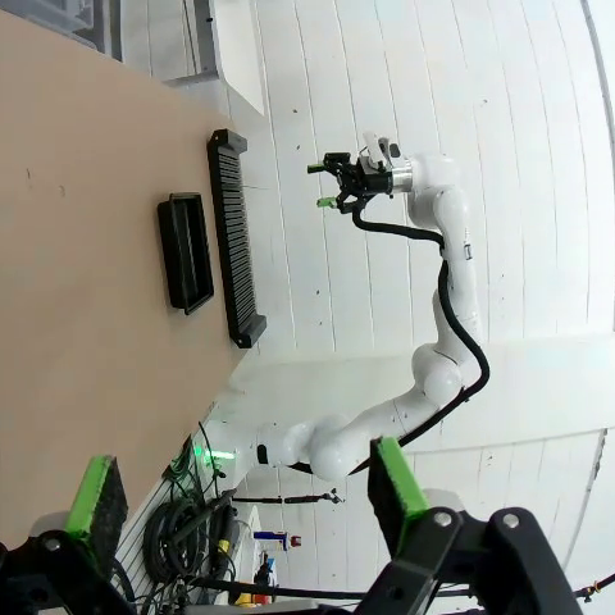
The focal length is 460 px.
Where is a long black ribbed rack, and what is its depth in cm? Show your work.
Pixel: (227, 144)
Opposite edges: (225, 129), (248, 345)
Size in pixels = √((248 − 225)² + (345 − 129)²) = 217 px
Real size ≈ 47.8 cm
Distance = focal length × real size ÷ size in pixels = 460 × 47.8 ÷ 217 = 101.3 cm
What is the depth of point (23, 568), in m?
0.087
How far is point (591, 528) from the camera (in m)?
2.056
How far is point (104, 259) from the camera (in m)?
0.531
